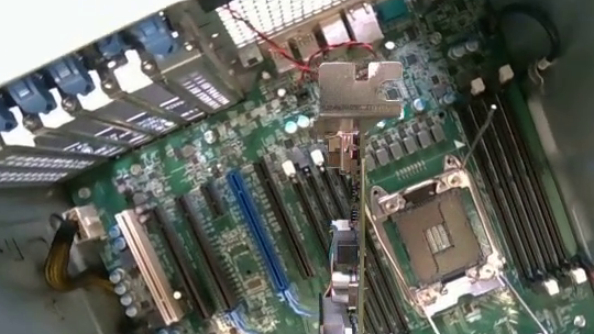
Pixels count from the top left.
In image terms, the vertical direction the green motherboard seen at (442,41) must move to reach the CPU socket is down.
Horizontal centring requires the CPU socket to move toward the left.
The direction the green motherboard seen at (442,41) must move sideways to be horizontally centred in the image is left.
